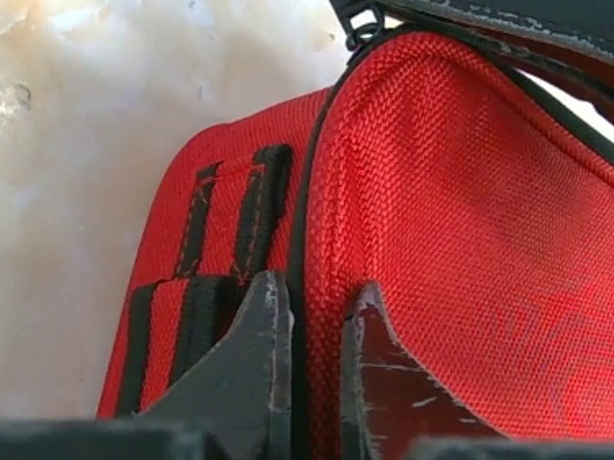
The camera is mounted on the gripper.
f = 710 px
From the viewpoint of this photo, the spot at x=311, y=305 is 0.13 metres away.
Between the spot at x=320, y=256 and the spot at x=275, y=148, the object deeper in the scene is the spot at x=275, y=148.
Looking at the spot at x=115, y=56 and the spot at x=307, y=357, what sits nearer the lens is the spot at x=307, y=357.
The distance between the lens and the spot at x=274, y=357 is 0.10 metres.
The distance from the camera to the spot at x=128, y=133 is 0.21 metres.
